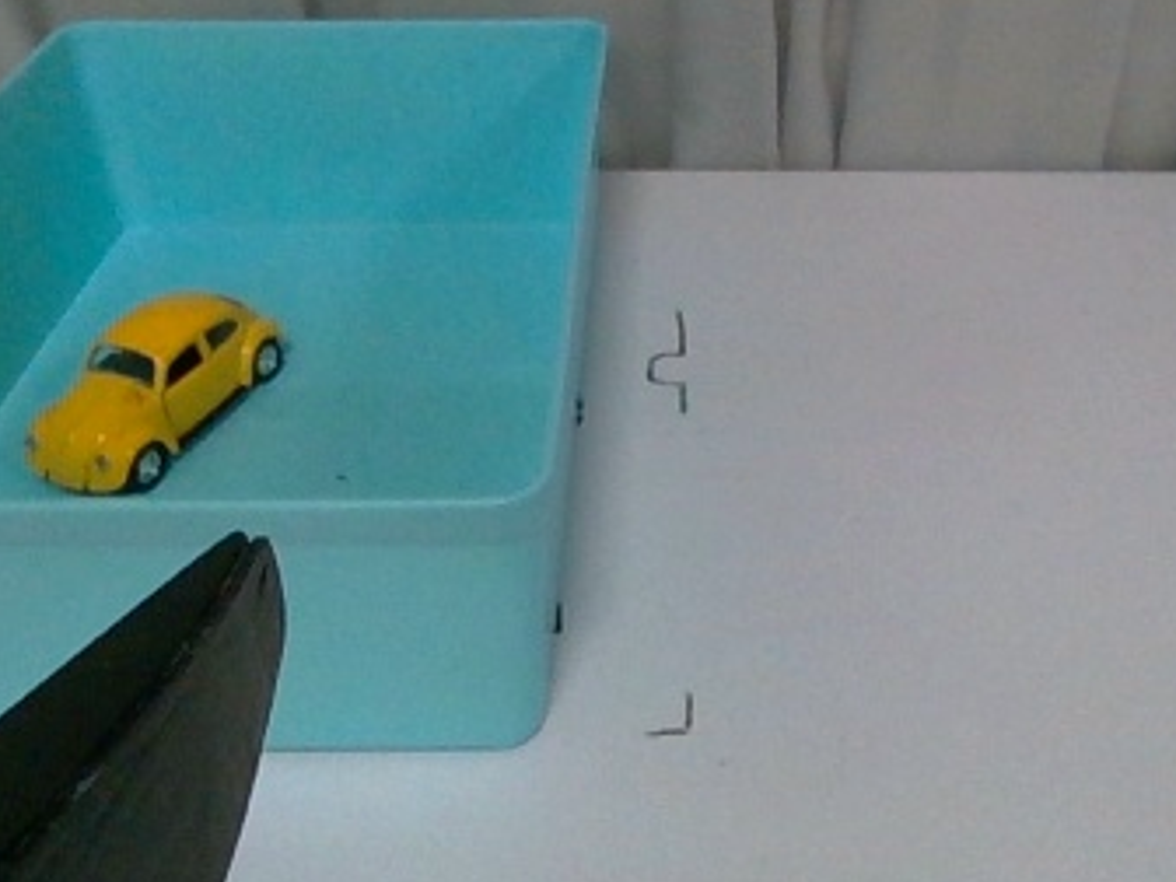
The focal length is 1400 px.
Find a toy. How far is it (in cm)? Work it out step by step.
Location: (162, 372)
Edges: (51, 482), (240, 304)
Apparent span = √((240 - 51)² + (482 - 304)²) = 260 px
Actual span ≈ 8.8 cm
Depth = focal length · actual span / apparent span = 1400 · 8.8 / 260 = 47.4 cm
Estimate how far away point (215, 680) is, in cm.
8.8
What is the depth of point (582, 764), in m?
0.40
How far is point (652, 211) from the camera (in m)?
0.68
